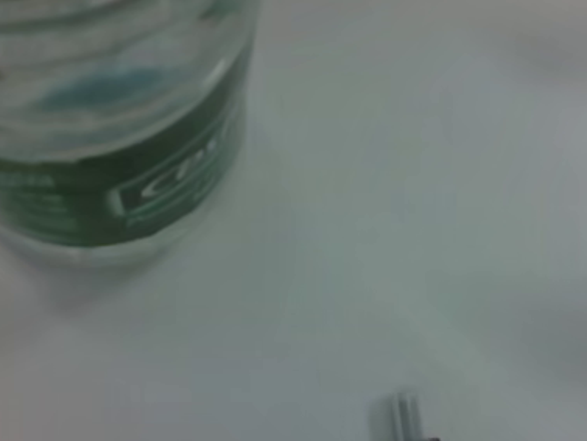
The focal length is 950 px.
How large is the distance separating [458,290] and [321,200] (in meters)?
0.037

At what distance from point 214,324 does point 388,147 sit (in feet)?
0.189

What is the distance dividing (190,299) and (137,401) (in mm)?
25

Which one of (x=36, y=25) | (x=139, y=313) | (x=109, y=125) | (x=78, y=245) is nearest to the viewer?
(x=36, y=25)

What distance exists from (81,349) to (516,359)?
0.312 ft

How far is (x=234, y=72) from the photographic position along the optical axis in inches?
5.56

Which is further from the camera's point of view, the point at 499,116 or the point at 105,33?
the point at 499,116

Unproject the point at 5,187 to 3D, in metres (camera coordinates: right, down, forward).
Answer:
(-0.044, -0.005, 0.145)

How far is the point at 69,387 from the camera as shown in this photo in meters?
0.201

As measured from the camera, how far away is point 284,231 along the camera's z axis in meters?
0.213

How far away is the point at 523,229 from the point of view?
218 millimetres

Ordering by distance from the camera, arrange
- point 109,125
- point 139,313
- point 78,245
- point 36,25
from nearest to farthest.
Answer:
1. point 36,25
2. point 109,125
3. point 78,245
4. point 139,313

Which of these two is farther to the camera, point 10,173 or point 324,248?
point 324,248

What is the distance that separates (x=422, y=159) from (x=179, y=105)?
10.0 centimetres

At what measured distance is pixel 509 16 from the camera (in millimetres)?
231

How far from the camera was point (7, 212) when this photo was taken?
16.3 centimetres

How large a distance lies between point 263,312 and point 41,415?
0.052 meters

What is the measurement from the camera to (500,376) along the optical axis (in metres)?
0.208

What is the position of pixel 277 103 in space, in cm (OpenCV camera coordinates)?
(-0.4, -2.7, 22.1)

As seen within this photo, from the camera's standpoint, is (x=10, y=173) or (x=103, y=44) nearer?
(x=103, y=44)

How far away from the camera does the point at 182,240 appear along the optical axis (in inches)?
8.30

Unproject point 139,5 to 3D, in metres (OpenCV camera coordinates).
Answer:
(-0.017, -0.024, 0.107)

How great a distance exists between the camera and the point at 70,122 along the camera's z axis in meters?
0.122
